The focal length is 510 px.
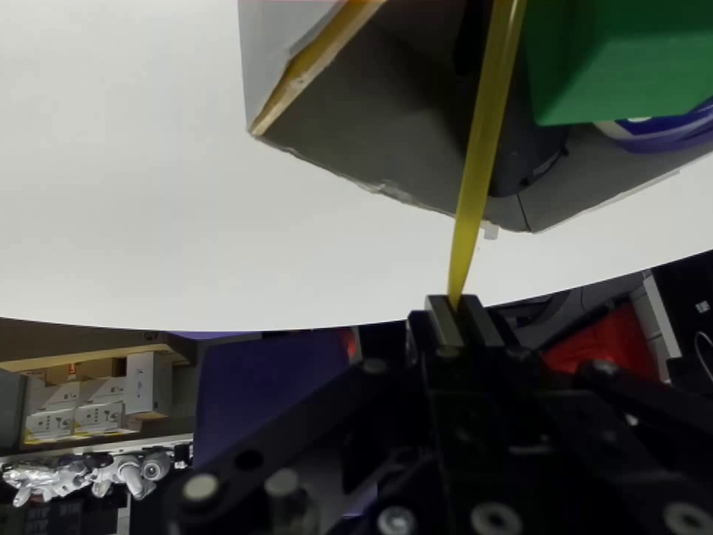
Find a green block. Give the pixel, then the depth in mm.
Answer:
(658, 62), 127 mm

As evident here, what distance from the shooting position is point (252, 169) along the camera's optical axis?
0.351 meters

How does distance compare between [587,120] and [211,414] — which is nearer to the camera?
[587,120]

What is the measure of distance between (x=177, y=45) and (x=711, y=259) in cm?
179.5

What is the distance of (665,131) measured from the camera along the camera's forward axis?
208 millimetres

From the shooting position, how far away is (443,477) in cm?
8.0

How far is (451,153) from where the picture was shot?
255 mm

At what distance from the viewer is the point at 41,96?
0.265 metres

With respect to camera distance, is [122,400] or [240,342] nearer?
[240,342]

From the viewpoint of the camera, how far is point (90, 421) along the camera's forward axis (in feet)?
5.977

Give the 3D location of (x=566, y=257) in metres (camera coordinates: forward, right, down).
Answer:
(0.597, 0.246, -0.012)

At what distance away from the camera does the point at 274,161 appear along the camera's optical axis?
0.345 metres

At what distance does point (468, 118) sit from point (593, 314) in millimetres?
3532

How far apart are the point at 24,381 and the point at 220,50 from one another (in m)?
2.259

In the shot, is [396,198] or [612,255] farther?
[612,255]

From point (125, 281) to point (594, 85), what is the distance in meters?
0.461

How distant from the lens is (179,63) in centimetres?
25.8

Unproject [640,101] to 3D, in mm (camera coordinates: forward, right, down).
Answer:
(149, 83, -49)
